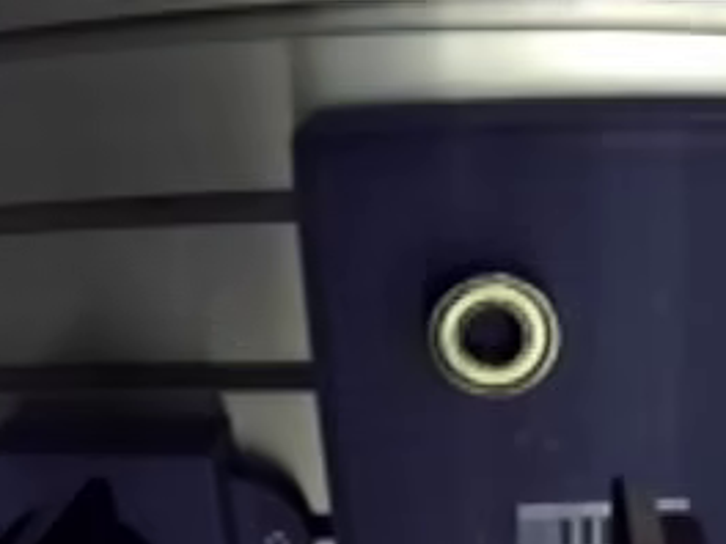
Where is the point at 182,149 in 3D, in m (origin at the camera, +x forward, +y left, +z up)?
(0.284, 0.049, 0.033)

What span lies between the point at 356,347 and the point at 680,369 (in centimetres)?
8.9

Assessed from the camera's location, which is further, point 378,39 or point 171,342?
point 171,342

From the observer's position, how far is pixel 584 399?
0.284m

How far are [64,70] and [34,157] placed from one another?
0.027 m

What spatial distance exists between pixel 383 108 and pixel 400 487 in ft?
0.356

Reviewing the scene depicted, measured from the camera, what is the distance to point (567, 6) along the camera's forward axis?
26.4 centimetres

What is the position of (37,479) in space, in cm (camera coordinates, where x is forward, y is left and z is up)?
(29.6, 9.7, -5.8)

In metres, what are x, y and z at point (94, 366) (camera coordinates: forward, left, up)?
(0.312, 0.082, -0.027)

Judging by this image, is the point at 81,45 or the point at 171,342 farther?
the point at 171,342

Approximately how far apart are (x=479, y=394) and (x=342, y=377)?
0.040m

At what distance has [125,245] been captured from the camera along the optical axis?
295mm

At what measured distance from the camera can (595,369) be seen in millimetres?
281

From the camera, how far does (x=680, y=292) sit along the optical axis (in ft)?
0.890

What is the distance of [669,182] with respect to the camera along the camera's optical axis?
263 millimetres

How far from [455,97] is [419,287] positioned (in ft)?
0.167

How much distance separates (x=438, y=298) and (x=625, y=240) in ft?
0.170

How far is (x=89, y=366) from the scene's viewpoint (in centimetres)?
31.3

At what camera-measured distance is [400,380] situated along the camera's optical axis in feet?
0.950

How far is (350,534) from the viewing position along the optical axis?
0.296 meters

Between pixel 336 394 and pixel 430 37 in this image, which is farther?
pixel 336 394
